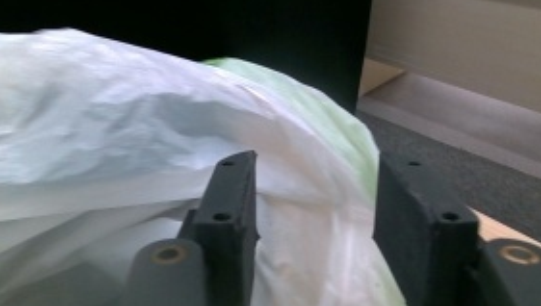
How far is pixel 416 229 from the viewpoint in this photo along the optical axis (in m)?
0.081

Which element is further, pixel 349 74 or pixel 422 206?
pixel 349 74

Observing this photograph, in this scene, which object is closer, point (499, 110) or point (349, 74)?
point (349, 74)

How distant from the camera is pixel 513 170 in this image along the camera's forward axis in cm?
153.9

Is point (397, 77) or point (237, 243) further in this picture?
point (397, 77)

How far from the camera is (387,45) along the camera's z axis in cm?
174.0

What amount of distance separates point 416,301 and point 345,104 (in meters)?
1.596

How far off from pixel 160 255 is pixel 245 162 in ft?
0.131

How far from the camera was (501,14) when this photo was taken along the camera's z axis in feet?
4.458

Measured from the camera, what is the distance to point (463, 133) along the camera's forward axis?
1.750 meters

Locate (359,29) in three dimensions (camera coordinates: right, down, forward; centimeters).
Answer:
(30.6, -42.4, 143.6)

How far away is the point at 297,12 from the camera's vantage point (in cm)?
158.6

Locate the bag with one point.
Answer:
(297, 255)

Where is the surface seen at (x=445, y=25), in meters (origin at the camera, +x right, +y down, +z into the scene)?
(0.644, -0.467, 1.522)

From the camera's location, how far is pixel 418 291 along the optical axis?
0.264ft

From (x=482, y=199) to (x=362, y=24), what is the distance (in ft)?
2.397

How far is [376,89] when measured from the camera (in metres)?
2.118

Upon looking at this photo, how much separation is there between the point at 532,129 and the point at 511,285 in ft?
6.512
